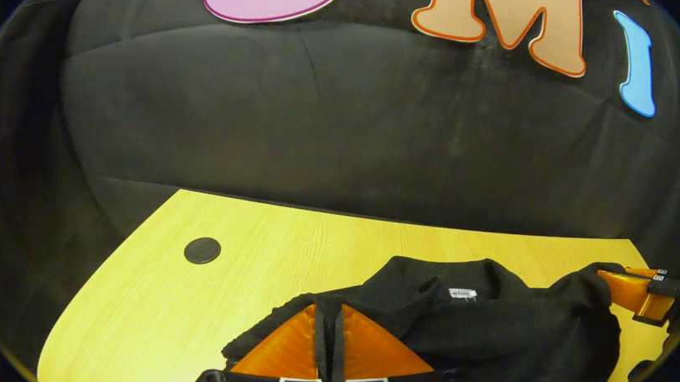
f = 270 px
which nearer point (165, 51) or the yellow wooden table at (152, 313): The yellow wooden table at (152, 313).
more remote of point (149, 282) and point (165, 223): Point (165, 223).
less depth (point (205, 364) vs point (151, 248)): Point (205, 364).
